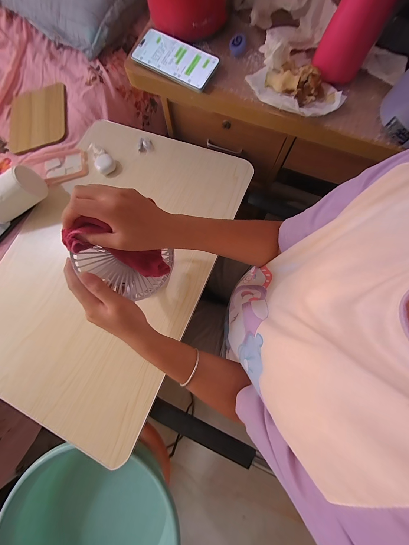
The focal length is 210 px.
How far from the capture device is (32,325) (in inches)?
17.88

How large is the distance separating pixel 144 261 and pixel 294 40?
0.495 meters

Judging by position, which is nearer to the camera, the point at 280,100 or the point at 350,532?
the point at 350,532

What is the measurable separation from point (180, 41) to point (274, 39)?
168mm

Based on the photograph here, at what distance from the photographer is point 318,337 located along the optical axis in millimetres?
231

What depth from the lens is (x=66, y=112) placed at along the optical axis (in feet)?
1.907

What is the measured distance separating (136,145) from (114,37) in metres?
0.352

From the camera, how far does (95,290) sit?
270mm

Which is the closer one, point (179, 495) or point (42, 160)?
point (42, 160)

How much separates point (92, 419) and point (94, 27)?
3.076ft

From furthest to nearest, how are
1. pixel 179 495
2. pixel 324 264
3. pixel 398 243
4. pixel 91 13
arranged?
pixel 179 495
pixel 91 13
pixel 324 264
pixel 398 243

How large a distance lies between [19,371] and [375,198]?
2.175 feet

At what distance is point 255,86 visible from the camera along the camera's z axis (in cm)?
38.1

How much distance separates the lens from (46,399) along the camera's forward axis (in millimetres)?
410

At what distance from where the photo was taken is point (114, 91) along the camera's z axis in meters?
0.601

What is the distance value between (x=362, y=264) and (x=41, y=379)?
1.922ft

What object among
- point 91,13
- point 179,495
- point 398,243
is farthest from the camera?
point 179,495

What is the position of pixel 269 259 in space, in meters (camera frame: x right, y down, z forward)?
(0.118, -0.024, 0.381)

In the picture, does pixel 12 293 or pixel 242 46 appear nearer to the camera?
pixel 242 46

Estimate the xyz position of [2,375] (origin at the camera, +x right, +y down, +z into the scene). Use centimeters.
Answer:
(-41.0, 21.0, 42.5)

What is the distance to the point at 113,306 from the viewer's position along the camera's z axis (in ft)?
0.913

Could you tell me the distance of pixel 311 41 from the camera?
15.54 inches

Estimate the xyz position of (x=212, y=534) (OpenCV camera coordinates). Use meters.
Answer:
(0.033, 1.090, 0.870)
